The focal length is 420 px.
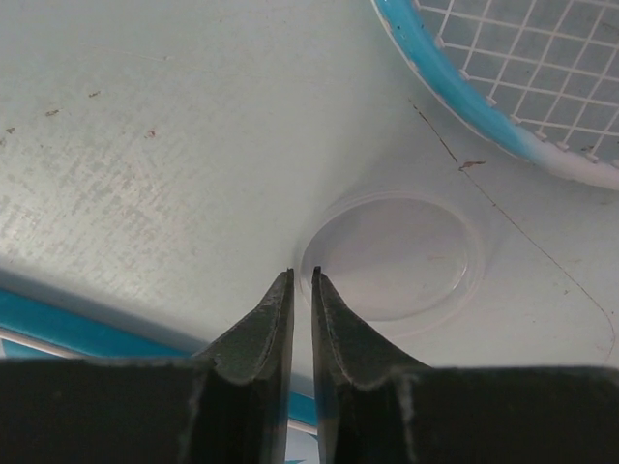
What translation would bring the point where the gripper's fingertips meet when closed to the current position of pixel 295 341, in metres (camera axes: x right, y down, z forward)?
(-0.003, 0.030, 0.028)

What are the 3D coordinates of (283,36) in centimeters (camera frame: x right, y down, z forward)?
(-0.7, -5.2, 11.0)

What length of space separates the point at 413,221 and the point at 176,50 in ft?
0.297

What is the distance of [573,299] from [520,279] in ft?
0.086

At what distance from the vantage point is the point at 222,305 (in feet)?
0.541

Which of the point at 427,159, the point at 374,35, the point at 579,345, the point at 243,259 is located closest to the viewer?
the point at 374,35

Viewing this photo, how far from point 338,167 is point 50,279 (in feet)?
0.383

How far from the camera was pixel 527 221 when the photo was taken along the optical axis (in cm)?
14.4

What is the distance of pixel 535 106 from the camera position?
115mm

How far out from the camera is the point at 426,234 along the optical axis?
0.481 ft

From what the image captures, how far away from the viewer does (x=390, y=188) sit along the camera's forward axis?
13.6 centimetres

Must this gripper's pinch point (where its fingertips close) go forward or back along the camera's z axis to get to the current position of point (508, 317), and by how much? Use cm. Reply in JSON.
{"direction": "forward", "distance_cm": 2.1}

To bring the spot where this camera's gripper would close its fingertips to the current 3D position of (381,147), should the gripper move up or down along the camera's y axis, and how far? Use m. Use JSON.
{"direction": "up", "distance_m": 0.043}

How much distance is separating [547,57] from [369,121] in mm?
49

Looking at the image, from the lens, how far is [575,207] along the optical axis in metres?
0.141

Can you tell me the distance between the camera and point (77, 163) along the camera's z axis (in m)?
0.130

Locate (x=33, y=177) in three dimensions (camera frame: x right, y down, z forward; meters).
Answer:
(-0.089, -0.018, 0.132)

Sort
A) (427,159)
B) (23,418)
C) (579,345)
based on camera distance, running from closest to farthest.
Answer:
1. (23,418)
2. (427,159)
3. (579,345)

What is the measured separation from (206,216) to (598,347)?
0.577 ft

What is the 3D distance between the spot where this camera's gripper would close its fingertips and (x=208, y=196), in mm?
44

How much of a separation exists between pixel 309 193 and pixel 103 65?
70 mm

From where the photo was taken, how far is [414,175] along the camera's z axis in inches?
5.26

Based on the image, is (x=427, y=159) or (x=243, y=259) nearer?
(x=427, y=159)

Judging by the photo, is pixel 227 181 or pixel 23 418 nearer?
pixel 23 418

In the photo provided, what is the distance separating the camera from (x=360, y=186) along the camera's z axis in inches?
5.34

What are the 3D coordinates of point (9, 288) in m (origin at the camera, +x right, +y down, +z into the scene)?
(-0.116, 0.022, 0.158)
